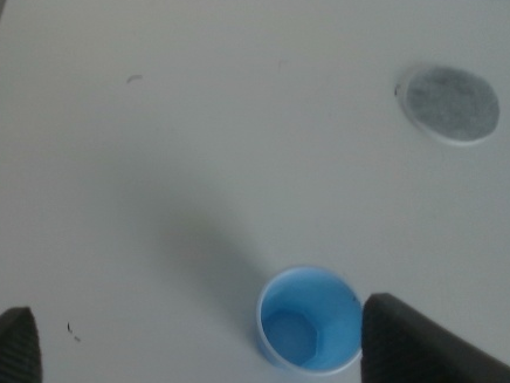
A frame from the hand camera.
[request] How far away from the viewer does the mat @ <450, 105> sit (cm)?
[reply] About 50.2 cm.
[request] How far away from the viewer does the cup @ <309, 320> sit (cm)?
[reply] About 40.5 cm.
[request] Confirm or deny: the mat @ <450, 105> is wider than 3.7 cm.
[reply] Yes.
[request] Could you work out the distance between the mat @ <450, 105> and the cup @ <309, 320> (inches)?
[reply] About 10.1 in.
